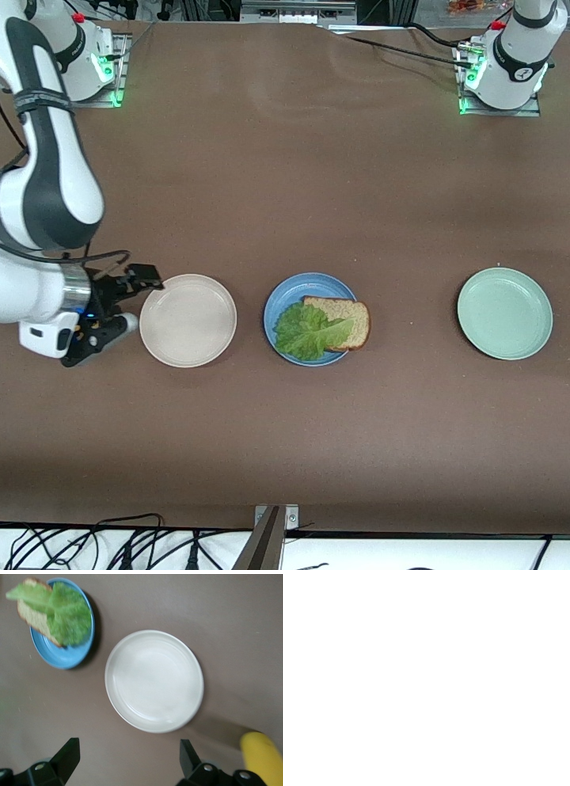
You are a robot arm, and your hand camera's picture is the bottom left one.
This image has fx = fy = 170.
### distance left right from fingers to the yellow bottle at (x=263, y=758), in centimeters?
Around 17.3 cm right.

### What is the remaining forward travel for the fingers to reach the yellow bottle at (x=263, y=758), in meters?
The yellow bottle at (x=263, y=758) is 0.056 m ahead.

